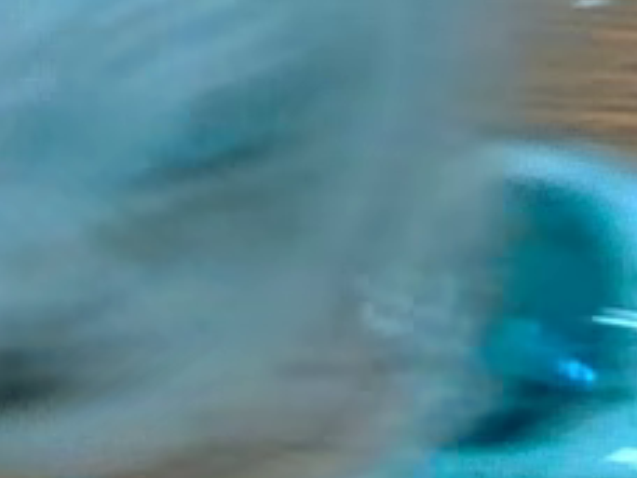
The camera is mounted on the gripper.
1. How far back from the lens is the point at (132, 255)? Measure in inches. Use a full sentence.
In camera coordinates, the point at (132, 255) has a depth of 8.5 inches.
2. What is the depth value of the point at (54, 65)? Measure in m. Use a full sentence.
The point at (54, 65) has a depth from the camera of 0.235 meters.
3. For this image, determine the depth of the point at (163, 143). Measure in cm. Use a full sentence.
From the lens, the point at (163, 143) is about 22.3 centimeters away.
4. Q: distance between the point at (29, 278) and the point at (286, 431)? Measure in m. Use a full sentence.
The segment joining the point at (29, 278) and the point at (286, 431) has a length of 0.073 meters.
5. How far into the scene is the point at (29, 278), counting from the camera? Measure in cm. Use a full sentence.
The range from the camera to the point at (29, 278) is 22.0 centimeters.
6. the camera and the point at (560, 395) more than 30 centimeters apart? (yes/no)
No.
